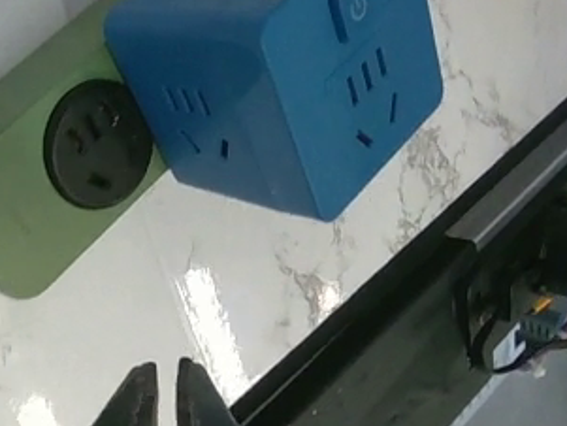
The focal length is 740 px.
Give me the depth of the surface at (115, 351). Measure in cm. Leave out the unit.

26.6

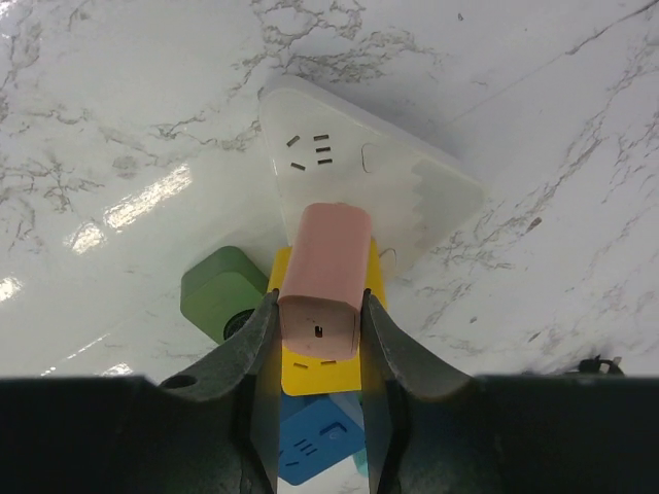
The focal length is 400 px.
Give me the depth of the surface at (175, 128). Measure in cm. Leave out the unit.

21.6

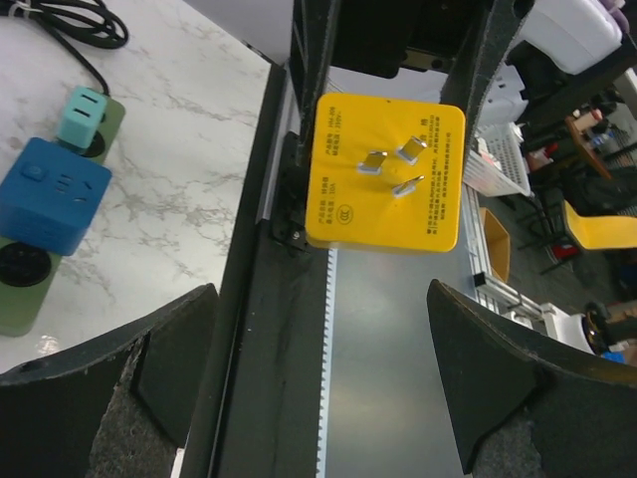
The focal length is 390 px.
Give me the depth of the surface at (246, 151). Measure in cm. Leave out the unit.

54.9

